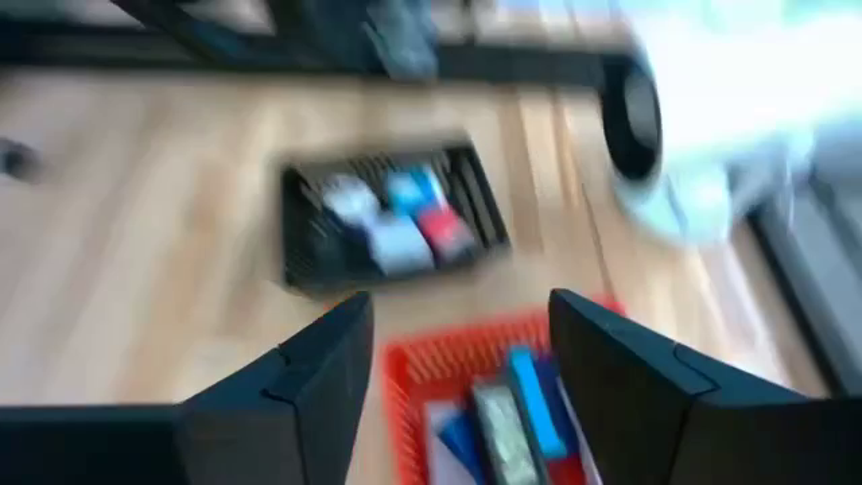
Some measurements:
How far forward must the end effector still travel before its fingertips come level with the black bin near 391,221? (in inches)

8.6 inches

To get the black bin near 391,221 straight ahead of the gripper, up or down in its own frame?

Down

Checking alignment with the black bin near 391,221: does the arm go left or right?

Left

